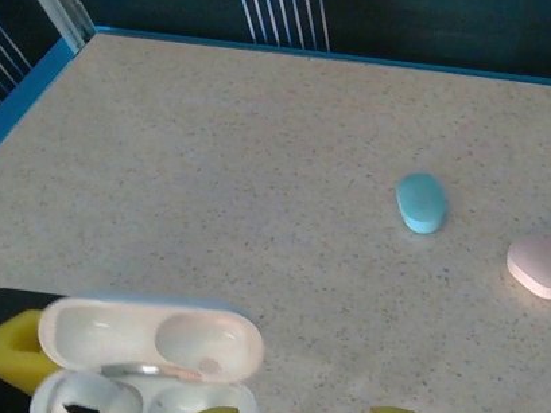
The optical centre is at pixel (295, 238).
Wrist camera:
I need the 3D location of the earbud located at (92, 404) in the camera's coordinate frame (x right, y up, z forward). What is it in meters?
(-0.051, -0.042, 0.132)
